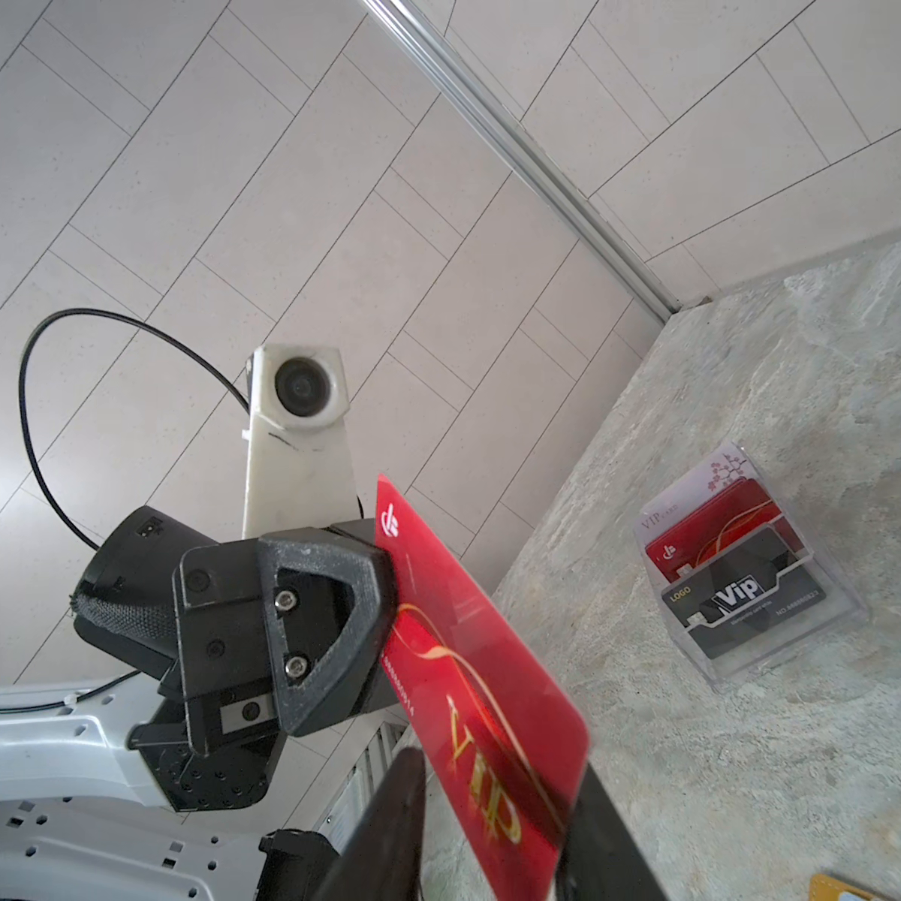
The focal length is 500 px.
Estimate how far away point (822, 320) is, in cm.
47.5
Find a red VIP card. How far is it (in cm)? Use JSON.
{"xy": [498, 724], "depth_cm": 9.4}
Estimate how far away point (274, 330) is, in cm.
67.2
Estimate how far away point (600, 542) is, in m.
0.566
